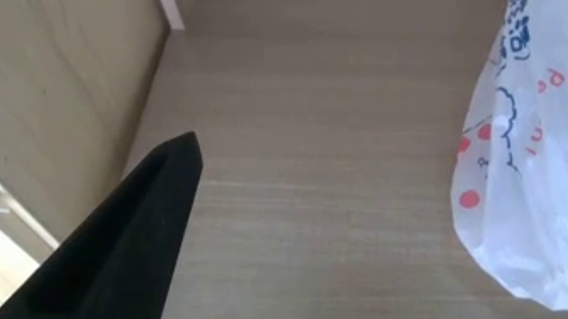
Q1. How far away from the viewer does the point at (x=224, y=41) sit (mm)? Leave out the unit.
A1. 601

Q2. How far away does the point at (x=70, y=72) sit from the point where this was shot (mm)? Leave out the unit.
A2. 464

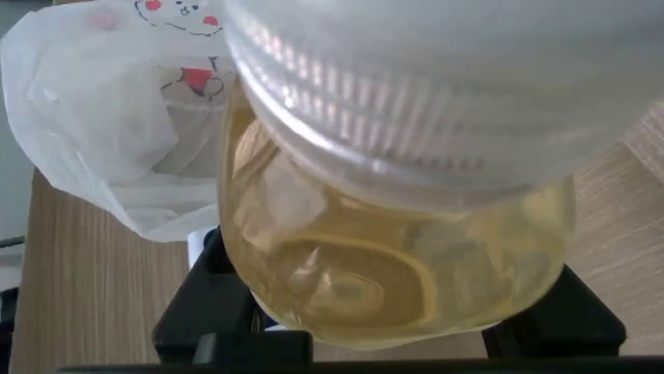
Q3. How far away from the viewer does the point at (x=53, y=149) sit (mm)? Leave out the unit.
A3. 236

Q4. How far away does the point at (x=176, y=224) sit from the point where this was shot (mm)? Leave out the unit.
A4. 228

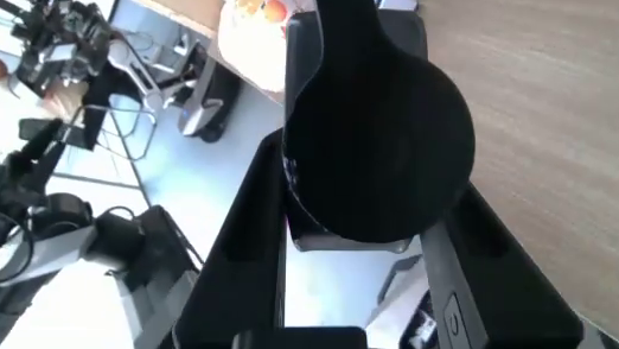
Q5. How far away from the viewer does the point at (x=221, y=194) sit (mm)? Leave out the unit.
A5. 2154

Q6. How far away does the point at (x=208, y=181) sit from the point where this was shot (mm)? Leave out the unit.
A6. 2286

